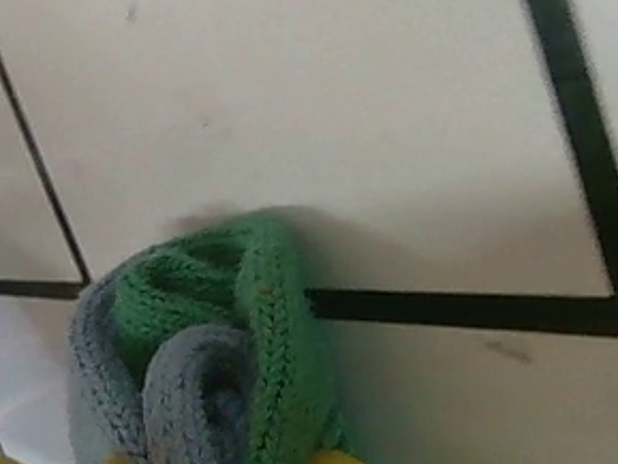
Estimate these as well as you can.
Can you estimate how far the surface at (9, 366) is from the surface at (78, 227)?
roughly 7.4 cm
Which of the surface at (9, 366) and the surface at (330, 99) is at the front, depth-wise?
the surface at (330, 99)
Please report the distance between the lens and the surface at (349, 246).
roughly 9.6 cm
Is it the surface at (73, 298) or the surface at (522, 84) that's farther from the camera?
the surface at (73, 298)
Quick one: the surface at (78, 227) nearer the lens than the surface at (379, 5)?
no
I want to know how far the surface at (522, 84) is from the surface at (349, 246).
roughly 3.0 cm
